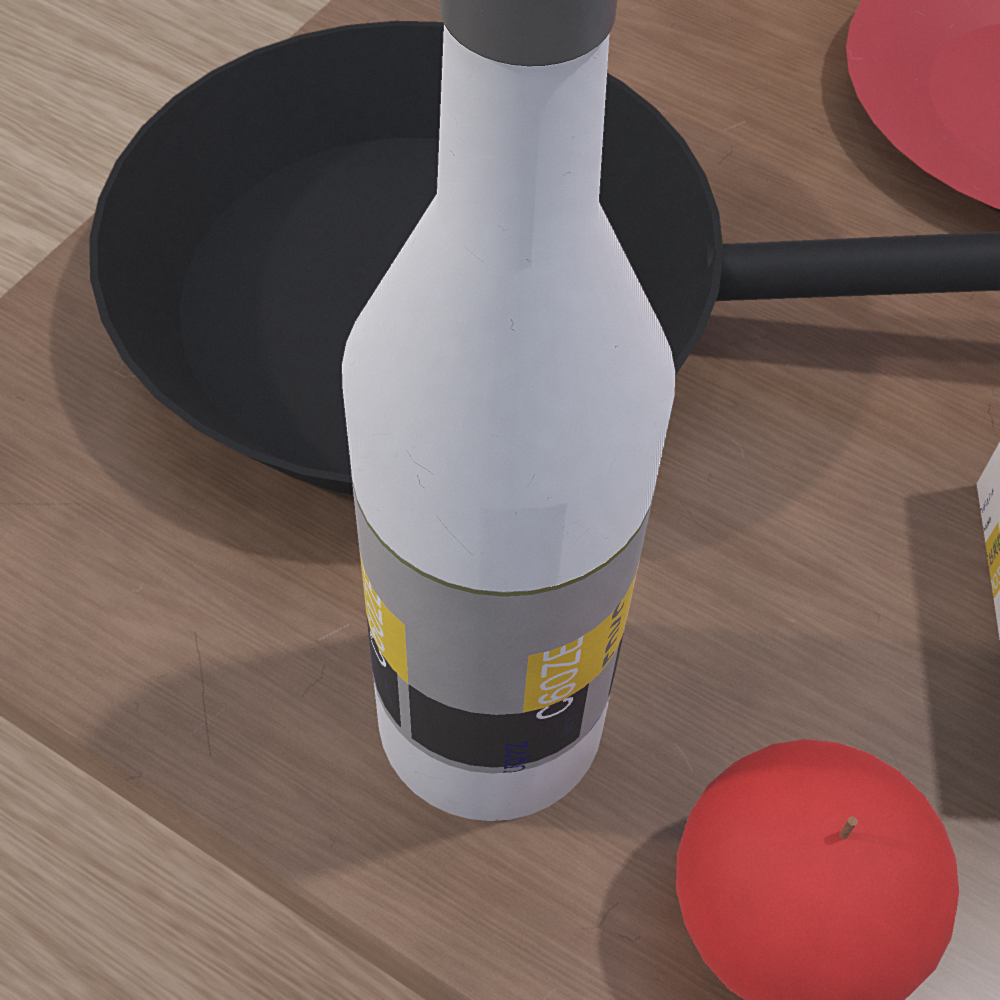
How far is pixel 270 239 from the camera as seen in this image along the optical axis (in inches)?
23.15

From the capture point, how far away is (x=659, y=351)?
0.311 meters

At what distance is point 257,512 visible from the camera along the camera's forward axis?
51.9 centimetres

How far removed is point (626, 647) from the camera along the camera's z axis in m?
0.493

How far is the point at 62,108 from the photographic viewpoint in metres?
1.867

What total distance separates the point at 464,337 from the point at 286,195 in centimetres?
34.6

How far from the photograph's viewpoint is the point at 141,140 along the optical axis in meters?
0.561

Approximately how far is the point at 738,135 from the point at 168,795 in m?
0.381

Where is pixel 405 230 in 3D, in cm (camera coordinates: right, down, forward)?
(-4.0, -11.3, 59.3)

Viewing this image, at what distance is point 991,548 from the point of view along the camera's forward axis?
51.2 cm

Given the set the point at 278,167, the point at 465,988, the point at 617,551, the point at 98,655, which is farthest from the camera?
the point at 278,167

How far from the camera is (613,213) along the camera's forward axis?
0.596 meters

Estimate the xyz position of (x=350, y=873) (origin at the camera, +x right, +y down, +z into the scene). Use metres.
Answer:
(-0.047, 0.118, 0.446)

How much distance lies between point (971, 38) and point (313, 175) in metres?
0.321

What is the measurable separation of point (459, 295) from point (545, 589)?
0.085m

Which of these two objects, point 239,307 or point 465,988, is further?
point 239,307

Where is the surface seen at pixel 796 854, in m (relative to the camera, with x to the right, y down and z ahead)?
(0.080, 0.095, 0.379)

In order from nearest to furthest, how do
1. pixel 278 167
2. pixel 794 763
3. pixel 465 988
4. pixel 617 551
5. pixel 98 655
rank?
pixel 617 551 → pixel 794 763 → pixel 465 988 → pixel 98 655 → pixel 278 167

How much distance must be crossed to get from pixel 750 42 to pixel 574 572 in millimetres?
425

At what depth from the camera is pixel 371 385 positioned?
0.305 metres

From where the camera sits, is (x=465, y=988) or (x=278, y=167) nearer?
(x=465, y=988)

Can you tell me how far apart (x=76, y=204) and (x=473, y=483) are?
1607mm

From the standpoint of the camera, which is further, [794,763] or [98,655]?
[98,655]
